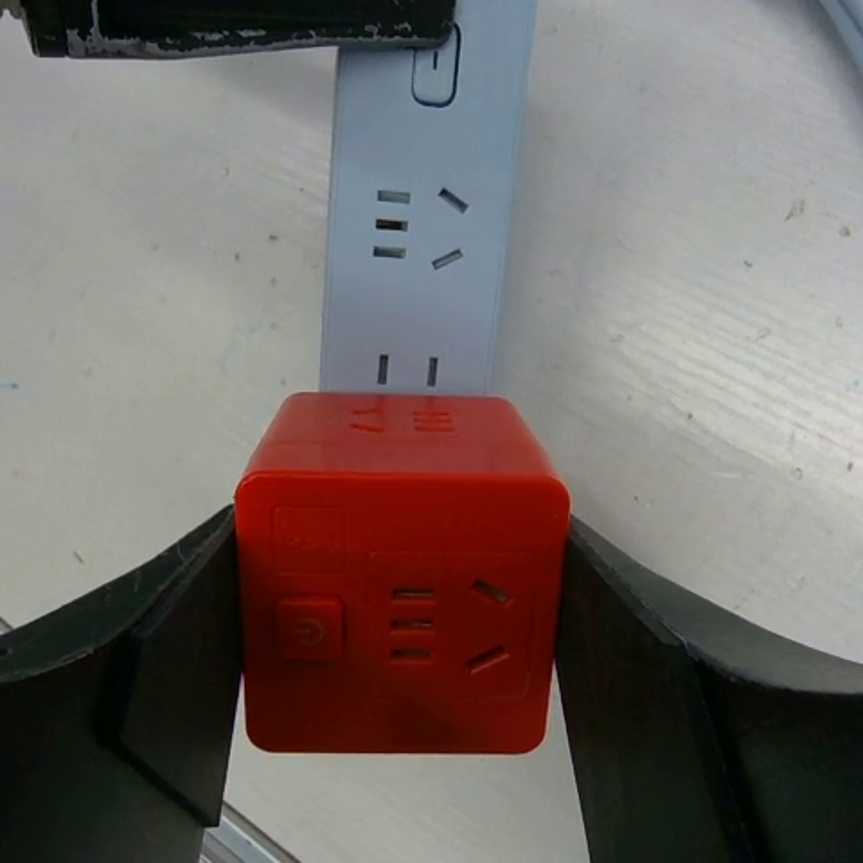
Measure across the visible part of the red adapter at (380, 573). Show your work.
Physical span ≈ 5.6 cm
Edge pixels: (240, 573), (560, 573)
Apparent span = 560 - 240 = 320 px
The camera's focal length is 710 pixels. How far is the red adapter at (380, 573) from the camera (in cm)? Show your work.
Depth = focal length · physical span / apparent span = 710 · 5.6 / 320 = 12.4 cm
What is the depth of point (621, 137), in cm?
22.1
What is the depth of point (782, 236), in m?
0.208
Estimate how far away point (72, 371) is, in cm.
27.8
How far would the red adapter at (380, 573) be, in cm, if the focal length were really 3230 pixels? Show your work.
Depth = focal length · physical span / apparent span = 3230 · 5.6 / 320 = 56.5 cm
